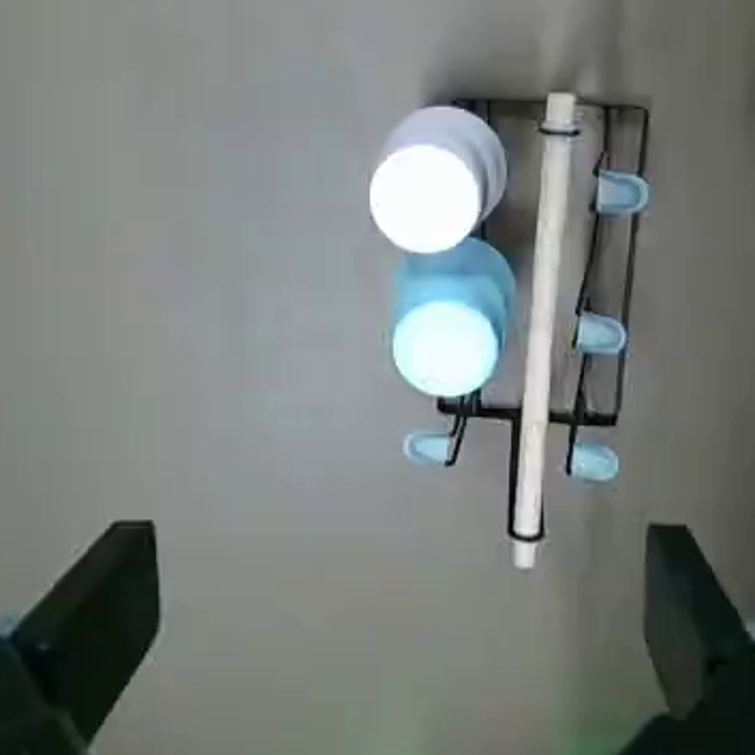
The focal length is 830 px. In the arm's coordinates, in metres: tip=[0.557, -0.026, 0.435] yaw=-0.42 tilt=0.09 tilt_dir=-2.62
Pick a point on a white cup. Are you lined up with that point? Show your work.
White cup: at (441, 182)
Where the gripper would land: (476, 236)
Gap right in the image ≈ -0.014 m
Gap up in the image ≈ 0.040 m
Image right, in the arm's axes = (cos(yaw), sin(yaw)) = (cos(-0.42), sin(-0.42)) = (0.913, -0.408)
Image up, in the arm's axes = (-sin(yaw), cos(yaw)) = (0.408, 0.913)
Move = gap right · image right + gap up · image up = -0.014 · (0.913, -0.408) + 0.040 · (0.408, 0.913) = (0.004, 0.042) m
Target = tip + move = (0.557, -0.026) + (0.004, 0.042) = (0.561, 0.016) m
Distance to move = √(0.004² + 0.042²) = 0.042 m
Lined up (within 0.02 m)? 0.042 ≥ 0.02, so no
